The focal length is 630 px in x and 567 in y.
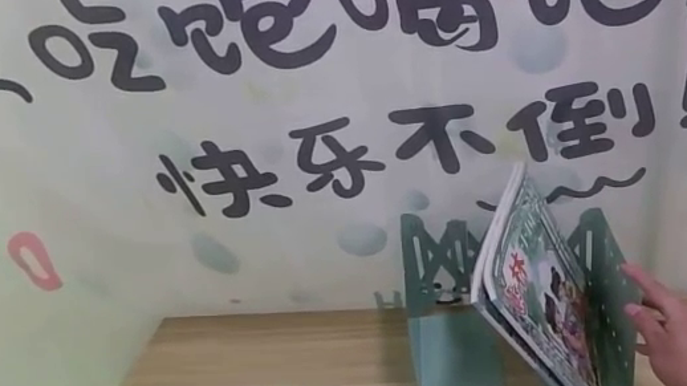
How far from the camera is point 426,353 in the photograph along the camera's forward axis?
796 millimetres

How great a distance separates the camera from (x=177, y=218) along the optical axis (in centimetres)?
83.3

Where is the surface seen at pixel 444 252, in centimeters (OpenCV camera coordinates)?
(12.4, 8.3, 79.3)

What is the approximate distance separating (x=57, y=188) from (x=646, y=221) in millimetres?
653

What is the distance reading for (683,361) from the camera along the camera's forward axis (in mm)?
511

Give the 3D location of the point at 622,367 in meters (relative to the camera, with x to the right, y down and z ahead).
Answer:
(0.322, 0.230, 0.705)

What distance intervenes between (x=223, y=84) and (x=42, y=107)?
170mm

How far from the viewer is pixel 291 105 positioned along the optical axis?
0.68 meters

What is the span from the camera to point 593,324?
0.75 m

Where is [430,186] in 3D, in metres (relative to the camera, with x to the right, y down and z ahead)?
(0.100, -0.007, 0.742)

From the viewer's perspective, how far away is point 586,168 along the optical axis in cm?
67.4

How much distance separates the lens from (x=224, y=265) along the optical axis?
0.88 m

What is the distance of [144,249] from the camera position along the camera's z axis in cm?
84.9

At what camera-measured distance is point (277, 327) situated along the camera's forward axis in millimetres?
916
